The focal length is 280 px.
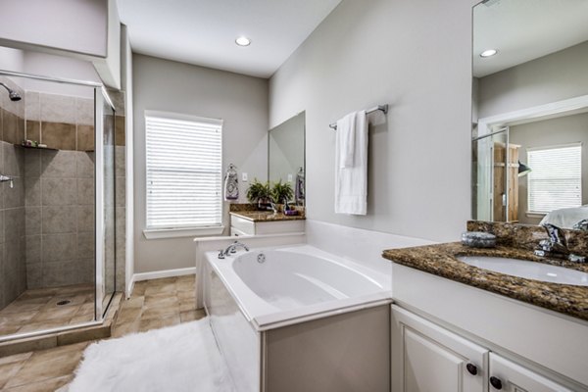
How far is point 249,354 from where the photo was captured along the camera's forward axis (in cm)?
117

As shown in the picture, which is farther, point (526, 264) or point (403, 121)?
point (403, 121)

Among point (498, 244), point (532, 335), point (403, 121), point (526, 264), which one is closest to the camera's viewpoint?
point (532, 335)

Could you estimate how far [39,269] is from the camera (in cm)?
273

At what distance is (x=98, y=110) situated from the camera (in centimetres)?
211

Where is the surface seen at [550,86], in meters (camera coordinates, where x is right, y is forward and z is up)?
(1.05, 1.16, 0.45)

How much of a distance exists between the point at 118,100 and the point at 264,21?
154cm

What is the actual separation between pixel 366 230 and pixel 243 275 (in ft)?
3.29

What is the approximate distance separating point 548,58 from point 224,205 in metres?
3.23

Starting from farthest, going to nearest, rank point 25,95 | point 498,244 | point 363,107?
point 25,95
point 363,107
point 498,244

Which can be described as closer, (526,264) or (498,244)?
(526,264)

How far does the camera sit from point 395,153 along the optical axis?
1.83m

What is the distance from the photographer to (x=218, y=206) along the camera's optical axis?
11.8 ft

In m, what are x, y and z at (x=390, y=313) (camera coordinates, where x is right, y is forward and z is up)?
(0.43, 1.25, -0.52)

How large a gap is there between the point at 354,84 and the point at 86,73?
8.45 feet

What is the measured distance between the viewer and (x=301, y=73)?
2.97 m

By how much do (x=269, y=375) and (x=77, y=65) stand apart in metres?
3.25

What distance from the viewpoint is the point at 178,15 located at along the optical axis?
2.47m

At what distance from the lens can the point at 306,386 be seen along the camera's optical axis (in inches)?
43.9

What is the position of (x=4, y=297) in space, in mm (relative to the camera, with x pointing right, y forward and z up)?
(-2377, 2326, -832)

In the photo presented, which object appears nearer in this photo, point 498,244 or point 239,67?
point 498,244

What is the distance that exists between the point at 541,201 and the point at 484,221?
22 centimetres

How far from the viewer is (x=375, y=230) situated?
6.51 ft
